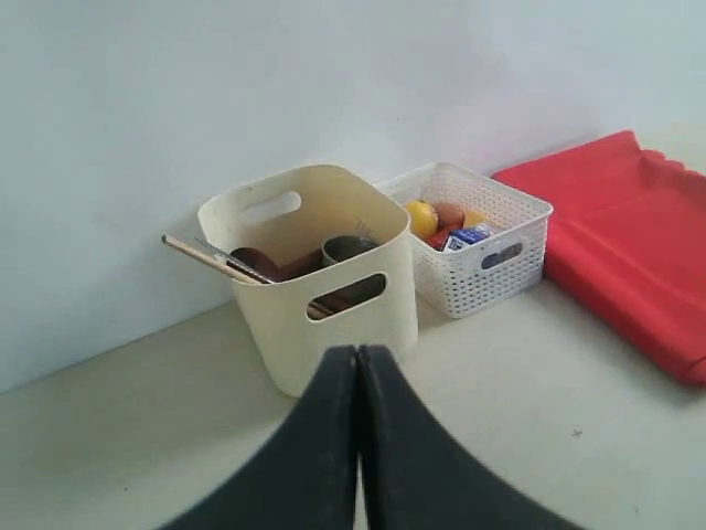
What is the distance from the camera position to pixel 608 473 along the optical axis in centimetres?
40.0

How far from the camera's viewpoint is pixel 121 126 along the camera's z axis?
0.55 m

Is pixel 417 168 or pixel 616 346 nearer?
pixel 616 346

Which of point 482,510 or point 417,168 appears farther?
point 417,168

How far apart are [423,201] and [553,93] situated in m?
0.27

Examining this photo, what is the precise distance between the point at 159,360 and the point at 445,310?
32.1 cm

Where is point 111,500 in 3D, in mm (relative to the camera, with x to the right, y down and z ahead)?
(-198, 215, 455)

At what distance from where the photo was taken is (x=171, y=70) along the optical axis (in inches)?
21.79

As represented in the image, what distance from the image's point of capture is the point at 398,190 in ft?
2.43

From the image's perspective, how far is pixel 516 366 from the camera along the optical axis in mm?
510

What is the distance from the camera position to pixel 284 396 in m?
0.52

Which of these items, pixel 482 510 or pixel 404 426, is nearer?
pixel 482 510

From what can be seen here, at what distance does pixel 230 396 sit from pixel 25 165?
29.8cm

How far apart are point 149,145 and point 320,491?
1.852 ft

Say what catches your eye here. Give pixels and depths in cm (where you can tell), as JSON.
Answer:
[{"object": "steel cup", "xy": [348, 246], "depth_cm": 58.1}, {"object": "tall cream plastic bin", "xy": [320, 299]}]

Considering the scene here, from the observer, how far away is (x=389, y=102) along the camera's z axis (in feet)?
2.24

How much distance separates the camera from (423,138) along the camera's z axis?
28.72 inches

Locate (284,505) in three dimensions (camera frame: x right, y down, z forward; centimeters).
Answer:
(-0.8, 3.0, 6.2)
